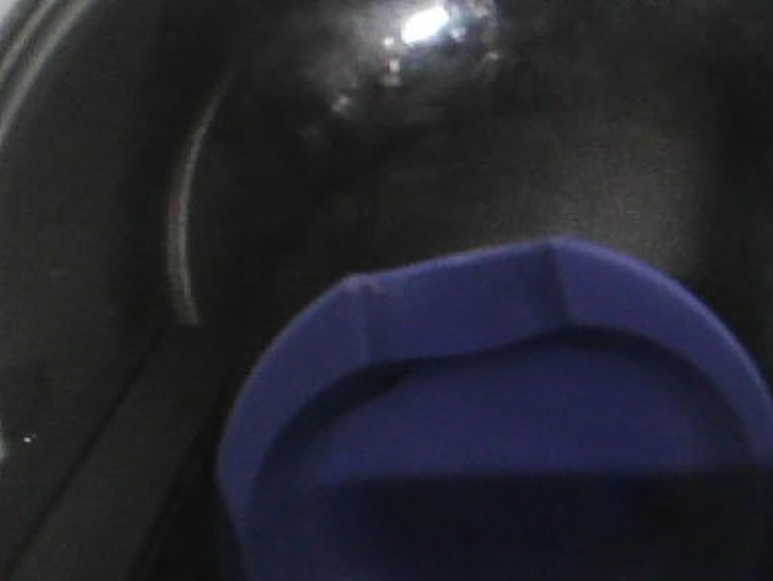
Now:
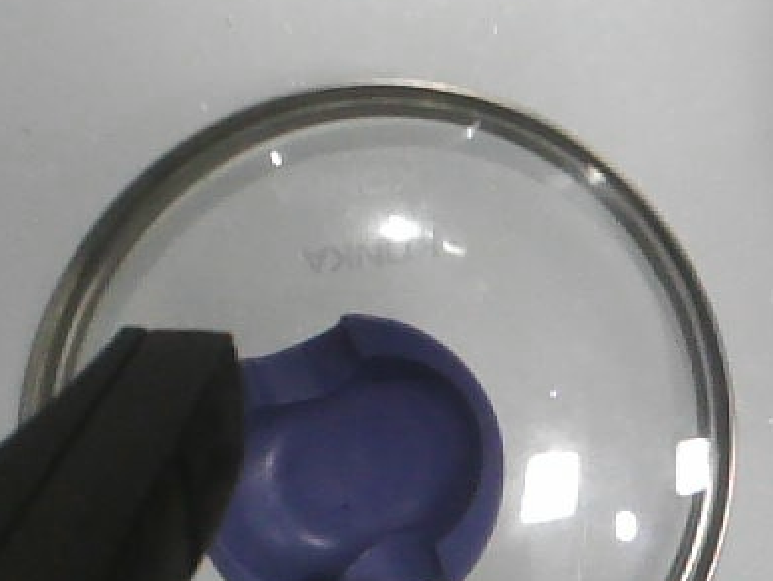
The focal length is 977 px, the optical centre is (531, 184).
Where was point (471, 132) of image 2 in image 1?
out of view
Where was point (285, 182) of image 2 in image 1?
out of view
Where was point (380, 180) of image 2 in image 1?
out of view
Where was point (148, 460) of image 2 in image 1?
on the gripper
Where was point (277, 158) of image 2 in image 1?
out of view
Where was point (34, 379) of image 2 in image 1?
out of view
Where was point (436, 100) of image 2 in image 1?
out of view
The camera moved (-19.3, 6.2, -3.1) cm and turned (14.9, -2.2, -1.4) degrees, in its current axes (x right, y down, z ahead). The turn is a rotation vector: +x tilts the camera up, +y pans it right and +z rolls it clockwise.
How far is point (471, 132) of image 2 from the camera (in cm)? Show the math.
In image 1: out of view, so can't triangulate
Estimated depth ~ 25.3 cm
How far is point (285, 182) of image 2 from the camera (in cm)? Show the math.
In image 1: out of view, so can't triangulate
Estimated depth ~ 25.2 cm
